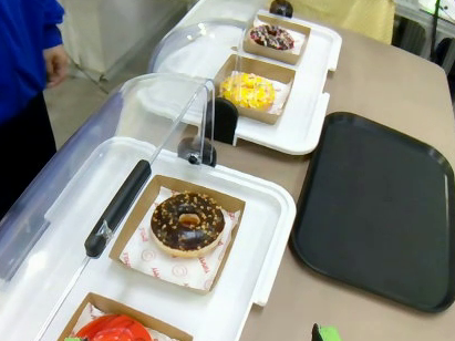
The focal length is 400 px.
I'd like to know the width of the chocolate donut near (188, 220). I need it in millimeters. around 92 mm
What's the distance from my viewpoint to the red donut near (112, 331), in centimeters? around 41.1 cm
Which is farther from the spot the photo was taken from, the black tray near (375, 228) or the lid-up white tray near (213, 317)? the black tray
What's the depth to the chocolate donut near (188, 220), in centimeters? around 50.8 cm
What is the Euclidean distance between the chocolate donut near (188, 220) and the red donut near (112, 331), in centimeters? around 17.4 cm
